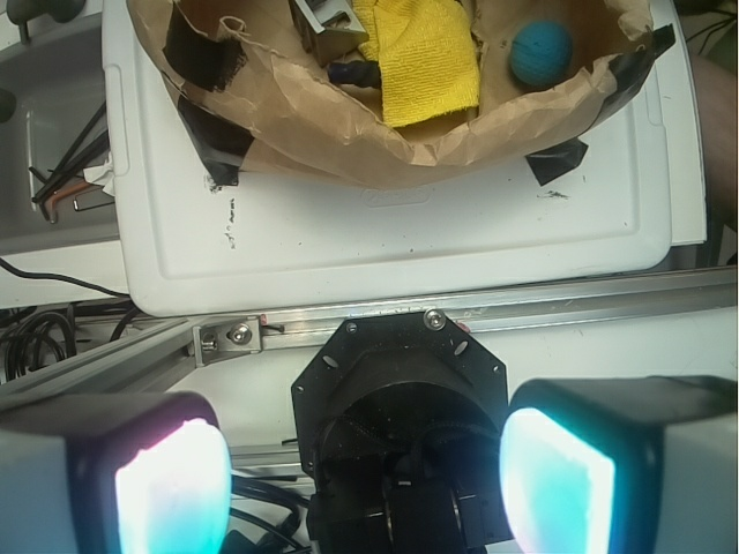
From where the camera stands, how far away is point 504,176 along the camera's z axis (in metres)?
0.277
